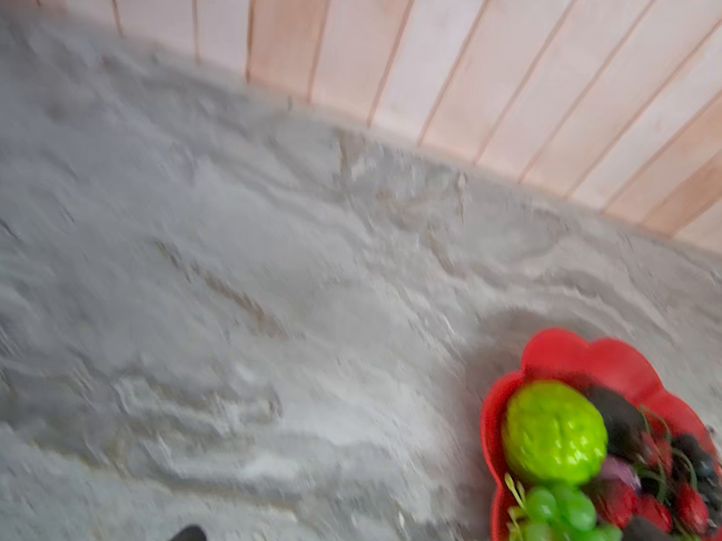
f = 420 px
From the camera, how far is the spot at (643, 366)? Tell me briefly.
14.0 in.
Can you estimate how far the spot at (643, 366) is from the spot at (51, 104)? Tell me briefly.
Roughly 21.6 in.
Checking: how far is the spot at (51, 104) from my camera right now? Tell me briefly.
Maybe 15.0 in.
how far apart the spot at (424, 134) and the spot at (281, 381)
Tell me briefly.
It's about 13.2 in.
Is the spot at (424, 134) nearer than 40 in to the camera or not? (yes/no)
Yes.
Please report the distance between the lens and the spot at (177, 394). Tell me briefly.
Its depth is about 11.5 in.
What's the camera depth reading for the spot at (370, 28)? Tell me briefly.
17.1 in.
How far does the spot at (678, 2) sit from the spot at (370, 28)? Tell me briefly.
Straight line: 11.6 in.
